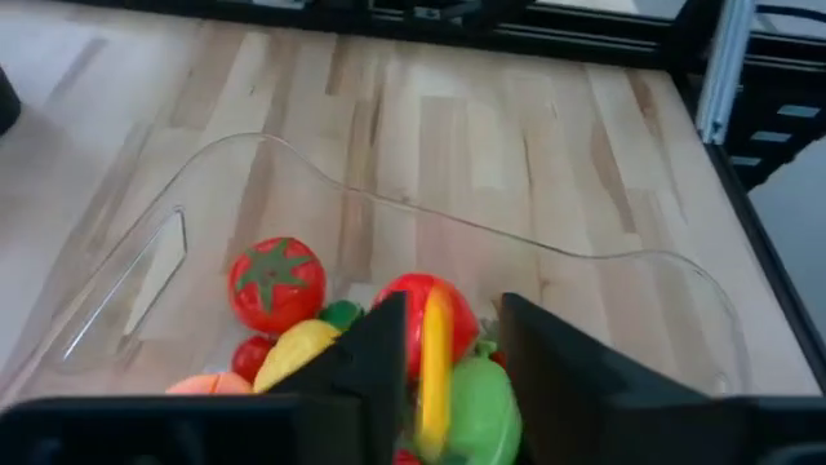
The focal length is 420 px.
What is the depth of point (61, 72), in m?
0.35
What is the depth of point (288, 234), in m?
0.30
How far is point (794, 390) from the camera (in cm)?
27.8
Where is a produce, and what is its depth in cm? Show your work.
Position in the image: (276, 273)
Edges: (233, 307), (319, 263)
Apparent span = sqrt((319 - 233)**2 + (307 - 263)**2) = 97 px
True span ~ 5.1 cm
Depth = focal length * true span / apparent span = 420 * 5.1 / 97 = 22.1 cm
